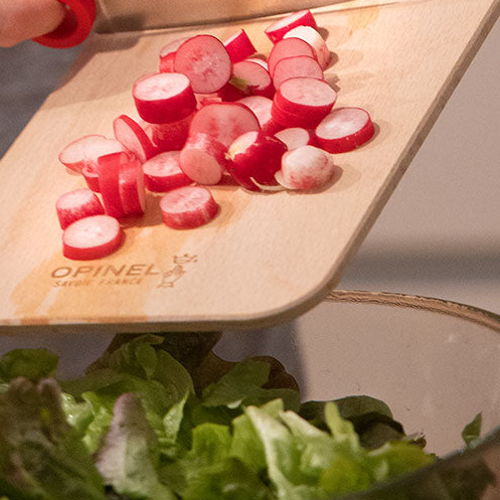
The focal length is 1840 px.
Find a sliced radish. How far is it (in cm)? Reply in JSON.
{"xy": [223, 121], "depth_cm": 65.6}
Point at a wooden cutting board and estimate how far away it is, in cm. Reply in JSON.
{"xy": [248, 232], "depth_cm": 62.0}
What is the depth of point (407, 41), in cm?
68.9
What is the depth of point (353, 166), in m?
0.635
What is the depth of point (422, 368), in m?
0.597
